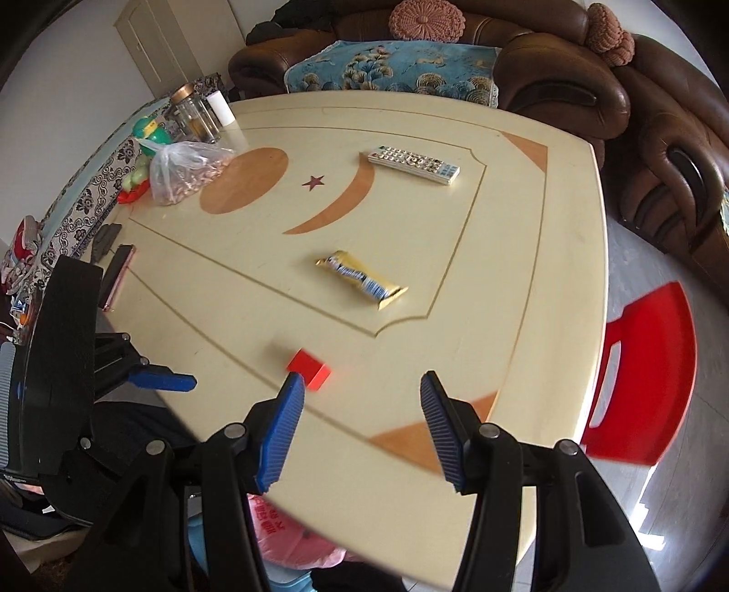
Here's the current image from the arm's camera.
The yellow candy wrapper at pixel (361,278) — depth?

29.7 centimeters

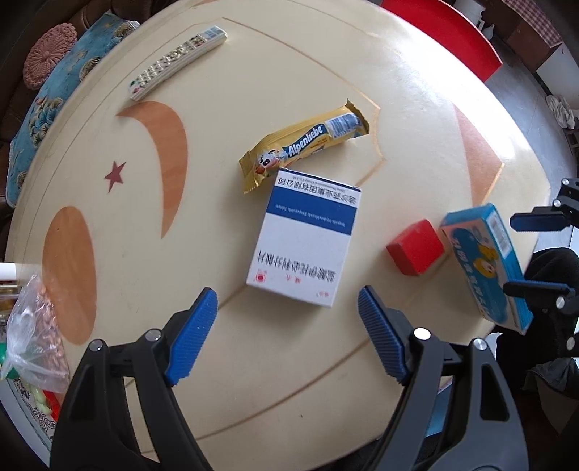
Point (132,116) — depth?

19.6 centimeters

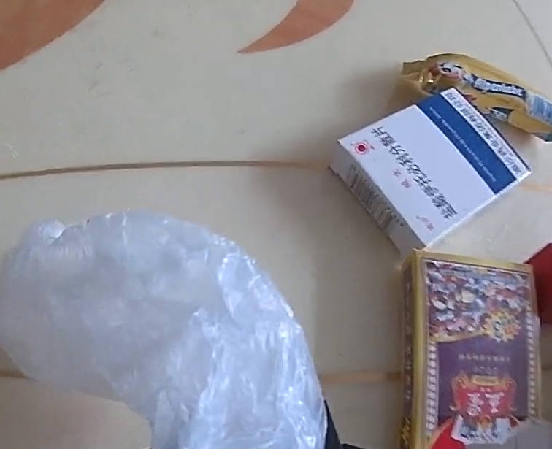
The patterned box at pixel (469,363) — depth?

15.6 centimeters

